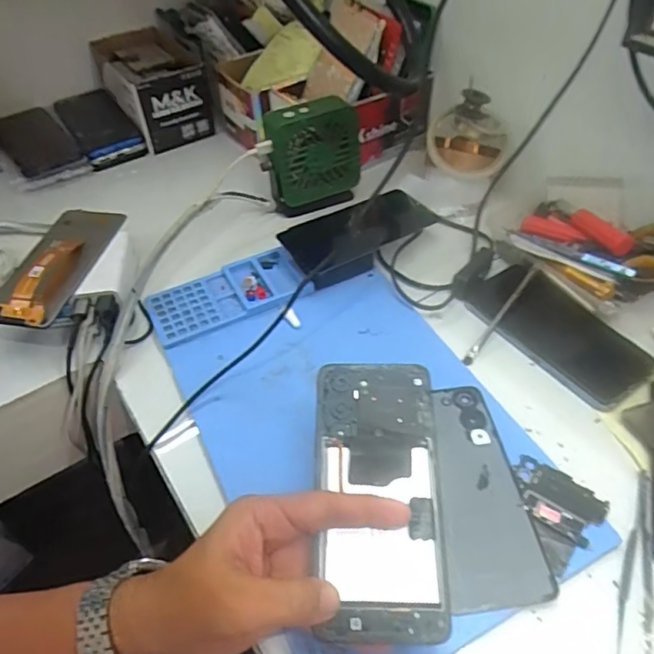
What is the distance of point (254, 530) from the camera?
0.300 m

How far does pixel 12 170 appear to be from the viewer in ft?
2.283

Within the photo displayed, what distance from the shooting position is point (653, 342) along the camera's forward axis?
482 mm

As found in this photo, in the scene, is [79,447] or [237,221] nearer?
[79,447]

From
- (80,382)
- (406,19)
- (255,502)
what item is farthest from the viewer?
(406,19)

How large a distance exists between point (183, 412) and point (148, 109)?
0.422 meters

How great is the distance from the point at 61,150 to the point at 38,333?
0.302 meters

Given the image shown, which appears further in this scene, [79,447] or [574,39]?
[79,447]

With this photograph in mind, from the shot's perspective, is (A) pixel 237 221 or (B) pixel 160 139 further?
(B) pixel 160 139

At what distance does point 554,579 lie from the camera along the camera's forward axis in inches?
13.47

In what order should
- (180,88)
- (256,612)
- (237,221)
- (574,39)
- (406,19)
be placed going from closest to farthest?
(256,612)
(574,39)
(406,19)
(237,221)
(180,88)

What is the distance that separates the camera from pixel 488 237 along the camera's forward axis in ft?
1.857

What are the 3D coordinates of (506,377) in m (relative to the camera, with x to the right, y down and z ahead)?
(0.151, 0.042, 0.458)

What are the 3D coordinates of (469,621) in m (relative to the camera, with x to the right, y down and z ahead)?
(0.086, 0.177, 0.327)

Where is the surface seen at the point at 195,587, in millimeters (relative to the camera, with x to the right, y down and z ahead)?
(-69, 135, 283)

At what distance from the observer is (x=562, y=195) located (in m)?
0.578

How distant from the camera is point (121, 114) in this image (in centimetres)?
76.2

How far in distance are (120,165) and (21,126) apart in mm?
140

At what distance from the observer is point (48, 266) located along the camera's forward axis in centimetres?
49.2

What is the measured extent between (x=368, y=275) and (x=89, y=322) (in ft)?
0.852

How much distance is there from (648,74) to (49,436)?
57.8 cm

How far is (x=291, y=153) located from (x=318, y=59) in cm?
15.4

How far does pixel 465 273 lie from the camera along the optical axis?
0.517 m
